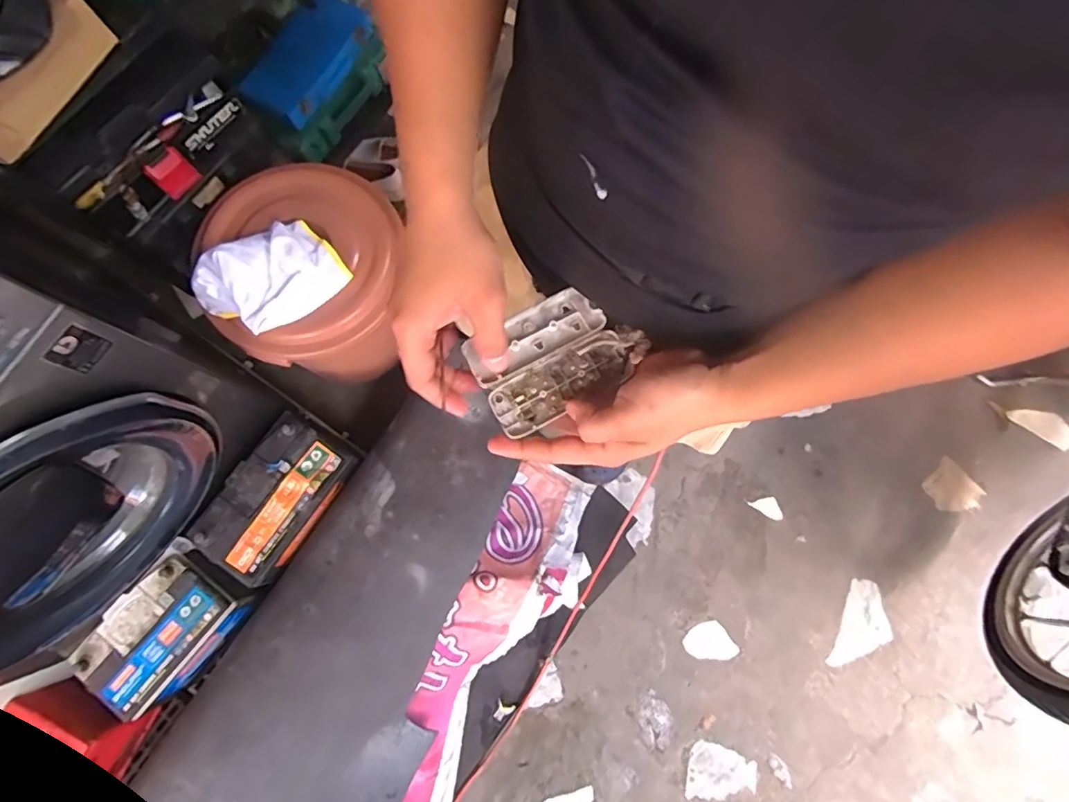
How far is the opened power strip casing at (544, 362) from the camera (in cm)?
42.3
